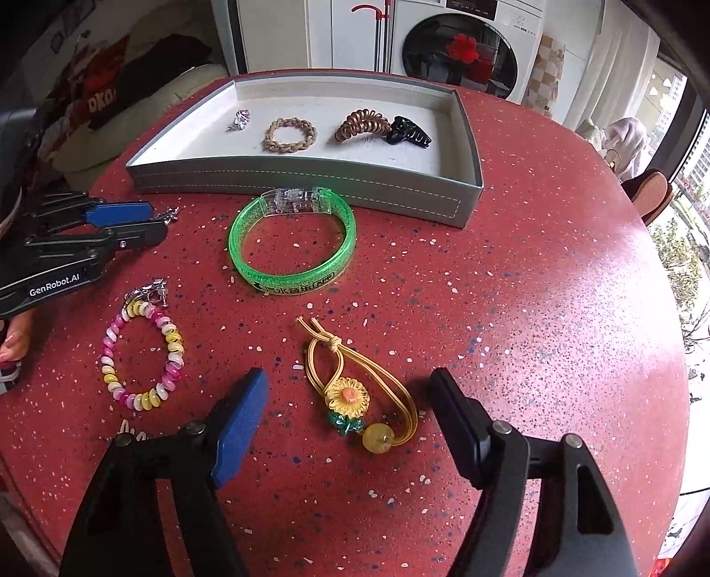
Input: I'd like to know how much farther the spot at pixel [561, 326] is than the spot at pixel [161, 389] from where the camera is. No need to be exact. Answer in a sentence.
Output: The depth of the spot at pixel [561, 326] minus the depth of the spot at pixel [161, 389] comes out to 24 mm.
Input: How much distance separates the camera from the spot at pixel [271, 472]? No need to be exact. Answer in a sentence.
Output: The depth of the spot at pixel [271, 472] is 102 mm.
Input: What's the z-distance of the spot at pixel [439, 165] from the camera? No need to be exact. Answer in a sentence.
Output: Measured from the camera, the spot at pixel [439, 165] is 191 mm away.
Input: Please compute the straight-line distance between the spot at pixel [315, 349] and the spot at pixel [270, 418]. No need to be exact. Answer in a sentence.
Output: The vector from the spot at pixel [315, 349] to the spot at pixel [270, 418] has a length of 40 mm.
